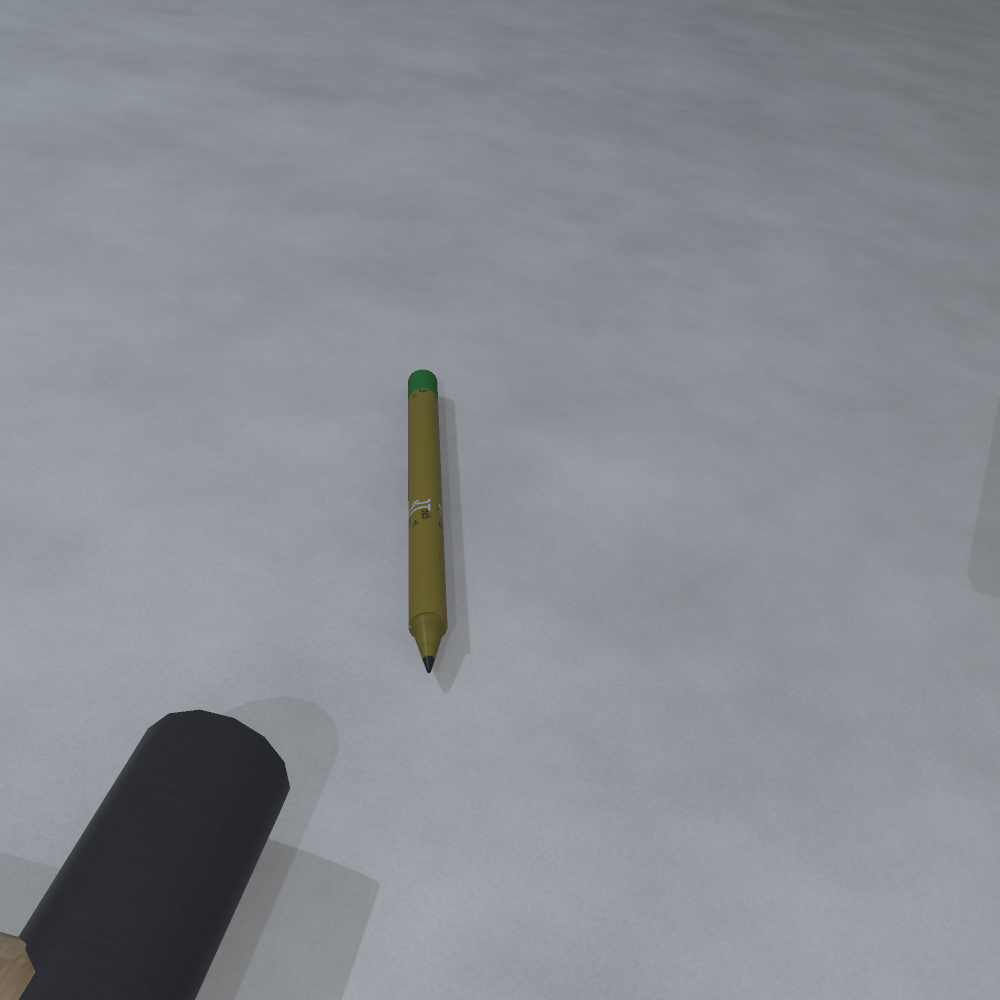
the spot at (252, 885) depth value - 21 centimeters
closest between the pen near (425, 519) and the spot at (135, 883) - The spot at (135, 883)
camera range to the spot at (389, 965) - 20 centimeters
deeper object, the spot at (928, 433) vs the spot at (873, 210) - The spot at (873, 210)
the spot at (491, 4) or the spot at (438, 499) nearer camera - The spot at (438, 499)
